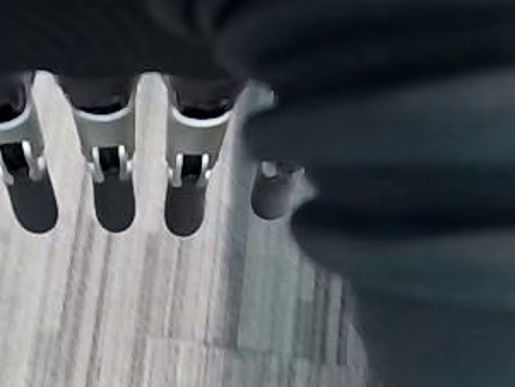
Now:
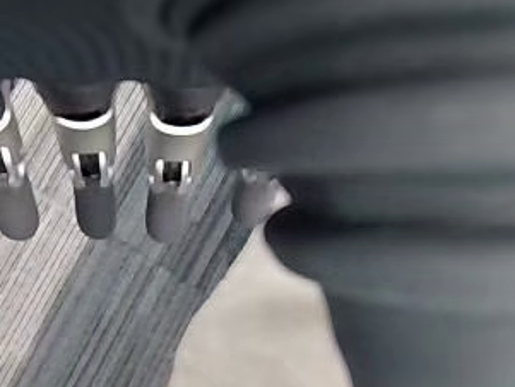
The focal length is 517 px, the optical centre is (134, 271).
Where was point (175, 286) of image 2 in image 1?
[318, 371]
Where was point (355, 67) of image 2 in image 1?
on the gripper
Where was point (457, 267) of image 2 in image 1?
moved
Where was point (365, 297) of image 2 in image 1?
on the gripper
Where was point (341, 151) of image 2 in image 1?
on the gripper
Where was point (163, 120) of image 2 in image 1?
on the gripper
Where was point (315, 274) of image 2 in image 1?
on the gripper
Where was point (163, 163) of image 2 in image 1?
on the gripper
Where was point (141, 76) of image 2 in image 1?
on the gripper
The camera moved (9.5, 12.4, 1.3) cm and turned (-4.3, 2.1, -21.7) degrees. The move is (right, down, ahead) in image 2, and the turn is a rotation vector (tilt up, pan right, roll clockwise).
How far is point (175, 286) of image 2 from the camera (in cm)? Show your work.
Match in image 1: (318, 371)
Lens distortion: small
With the camera's turn undone = (318, 371) rotated by (4.3, -2.1, 21.7) degrees = (253, 387)
Shift in y = 387 - 286 = 101 px
Pixels from centre = 387 - 271 = 116 px
Depth = (focal length · move down - pixels from centre · move ahead) / shift = (517 · 12.4 - 116 · 1.3) / 101 = (6410.8 - 150.8) / 101 = 6260 / 101 = 62.0 cm
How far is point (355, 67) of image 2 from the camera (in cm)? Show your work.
Match in image 1: it moves with the camera, so can't triangulate
Depth by eye ≈ 5.2 cm
